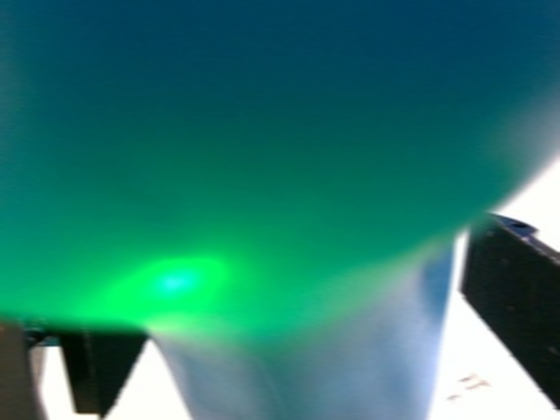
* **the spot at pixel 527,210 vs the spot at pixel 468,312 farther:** the spot at pixel 527,210
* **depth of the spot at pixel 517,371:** 14 cm
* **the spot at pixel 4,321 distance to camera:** 6 cm
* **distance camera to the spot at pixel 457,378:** 14 cm
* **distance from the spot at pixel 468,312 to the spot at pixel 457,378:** 3 cm
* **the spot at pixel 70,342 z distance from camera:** 7 cm
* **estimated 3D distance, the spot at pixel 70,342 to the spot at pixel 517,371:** 15 cm
